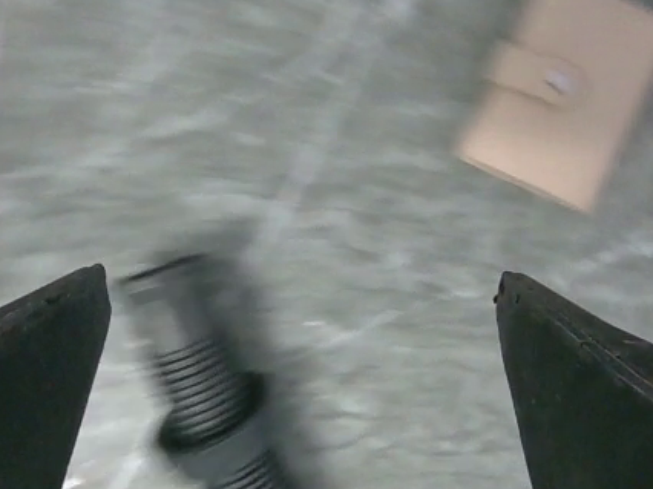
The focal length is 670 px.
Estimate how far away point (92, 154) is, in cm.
38.1
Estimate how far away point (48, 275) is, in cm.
38.5
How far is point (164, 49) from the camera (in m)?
0.377
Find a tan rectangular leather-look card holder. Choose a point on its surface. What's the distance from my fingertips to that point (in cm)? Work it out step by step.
Where the fingertips would meet: pixel (298, 283), depth ≈ 14.9 cm
Tan rectangular leather-look card holder: pixel (577, 68), depth ≈ 35.5 cm
Forward = object depth - fingertip depth = 35.5 - 14.9 = 20.6 cm
Right of the fingertips ≈ 14.1 cm
Down from the fingertips ≈ -8.9 cm
Straight-line distance = √(forward² + right² + down²) = √(20.6² + 14.1² + (-8.9)²) = 26.5 cm
